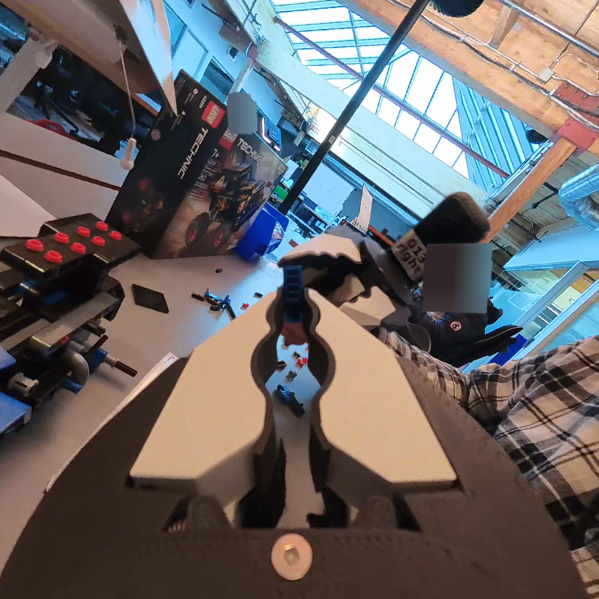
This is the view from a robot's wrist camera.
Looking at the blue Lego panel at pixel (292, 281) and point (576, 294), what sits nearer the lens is the blue Lego panel at pixel (292, 281).
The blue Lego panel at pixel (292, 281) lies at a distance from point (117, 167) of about 0.7 meters.
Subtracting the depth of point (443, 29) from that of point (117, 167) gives -3.0 meters.
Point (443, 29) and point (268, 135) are 2.2 meters apart.
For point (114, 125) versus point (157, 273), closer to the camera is point (157, 273).
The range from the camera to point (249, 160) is 0.5 meters.
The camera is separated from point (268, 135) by 3.2 meters.
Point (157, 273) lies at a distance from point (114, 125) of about 2.8 meters.
